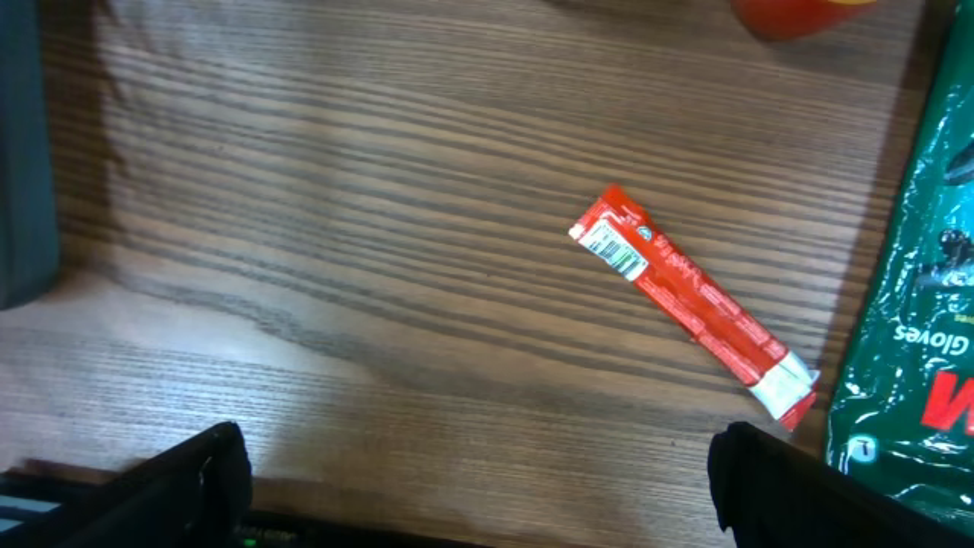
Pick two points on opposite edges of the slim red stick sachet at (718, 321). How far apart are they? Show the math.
Real size ~ 14.9 cm
Edges: (591, 208), (812, 404)
Apparent size = sqrt((812 - 591)**2 + (404 - 208)**2) = 295 px
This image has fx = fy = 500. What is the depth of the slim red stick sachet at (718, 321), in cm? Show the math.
Depth = focal length * real size / apparent size = 500 * 14.9 / 295 = 25.3 cm
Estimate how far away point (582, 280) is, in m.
0.251
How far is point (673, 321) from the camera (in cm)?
25.3
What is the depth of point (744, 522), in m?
0.089
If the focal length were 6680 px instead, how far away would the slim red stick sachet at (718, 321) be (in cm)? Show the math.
Depth = focal length * real size / apparent size = 6680 * 14.9 / 295 = 337.4 cm
